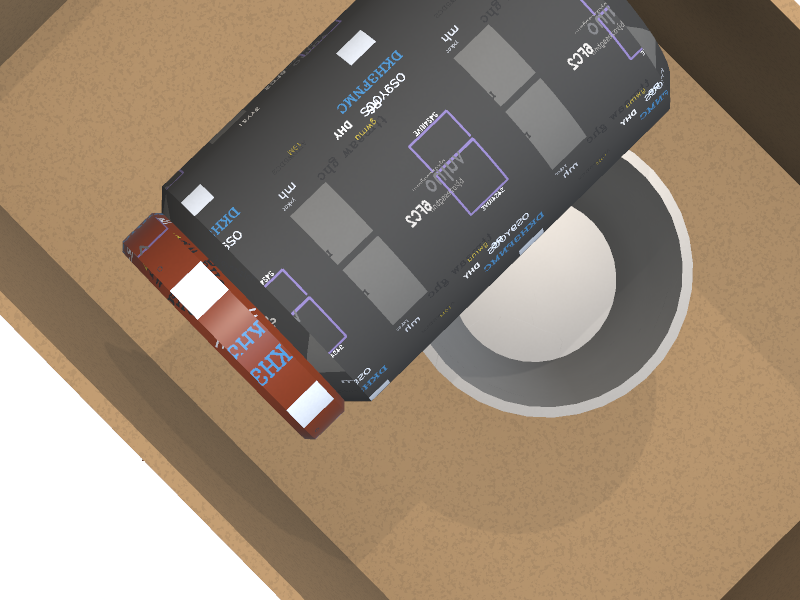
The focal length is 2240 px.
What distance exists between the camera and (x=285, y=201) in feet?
1.873

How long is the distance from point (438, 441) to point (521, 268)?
63 millimetres

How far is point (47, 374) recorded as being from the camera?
0.740 m

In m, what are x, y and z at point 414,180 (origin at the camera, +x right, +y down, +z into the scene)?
(0.004, -0.031, 0.572)

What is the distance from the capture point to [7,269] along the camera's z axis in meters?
0.618

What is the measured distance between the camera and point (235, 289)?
1.878 feet

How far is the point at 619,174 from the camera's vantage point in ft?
2.193

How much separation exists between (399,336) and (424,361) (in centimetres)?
15.0

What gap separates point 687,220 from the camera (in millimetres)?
735

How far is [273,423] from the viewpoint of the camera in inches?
28.97

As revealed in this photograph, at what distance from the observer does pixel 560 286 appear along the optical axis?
0.732m

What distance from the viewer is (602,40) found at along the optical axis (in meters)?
0.578

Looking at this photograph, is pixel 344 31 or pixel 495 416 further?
pixel 495 416

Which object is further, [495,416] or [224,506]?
[495,416]

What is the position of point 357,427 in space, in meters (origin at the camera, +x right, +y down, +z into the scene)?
(-0.014, 0.042, 0.735)

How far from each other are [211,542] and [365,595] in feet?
0.242

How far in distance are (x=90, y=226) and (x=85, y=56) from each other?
5.6cm

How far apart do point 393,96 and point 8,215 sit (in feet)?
0.676

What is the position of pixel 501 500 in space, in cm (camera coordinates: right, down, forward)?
(3.3, 6.6, 73.4)

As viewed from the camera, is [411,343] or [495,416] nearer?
[411,343]

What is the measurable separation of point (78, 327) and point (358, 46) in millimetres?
125
